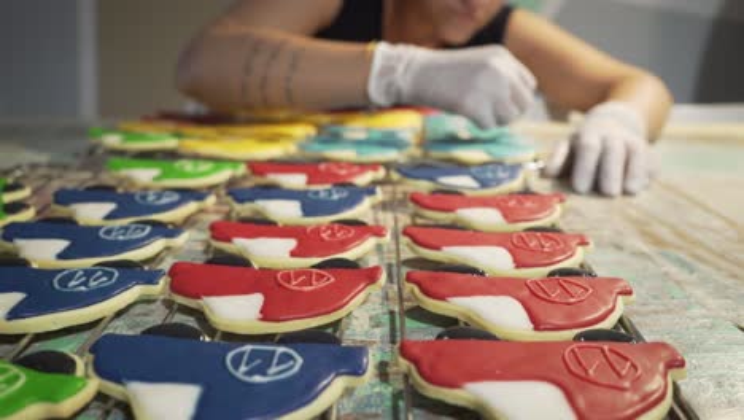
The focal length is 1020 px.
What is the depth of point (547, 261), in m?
0.56
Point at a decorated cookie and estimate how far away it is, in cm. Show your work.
Position in the image: (523, 303)
Edges: (407, 288), (622, 309)
Size in pixels = sqrt((622 - 407)^2 + (309 - 288)^2) = 216 px
Real size: about 10.9 cm
Distance = focal length * real size / size in pixels = 1020 * 10.9 / 216 = 51.5 cm
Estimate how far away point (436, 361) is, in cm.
47.2
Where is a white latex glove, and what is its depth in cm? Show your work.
Position in the image: (453, 81)
Edges: (371, 70), (533, 91)
Size in pixels = sqrt((533 - 371)^2 + (91 - 70)^2) = 163 px
Real size: about 13.7 cm
Distance = focal length * real size / size in pixels = 1020 * 13.7 / 163 = 85.7 cm
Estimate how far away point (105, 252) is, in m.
0.56
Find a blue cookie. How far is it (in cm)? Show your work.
Position in the image: (129, 206)
Edges: (54, 204), (213, 201)
Size in pixels = sqrt((213 - 54)^2 + (204 - 201)^2) = 159 px
Real size: about 9.9 cm
Distance = focal length * real size / size in pixels = 1020 * 9.9 / 159 = 63.5 cm
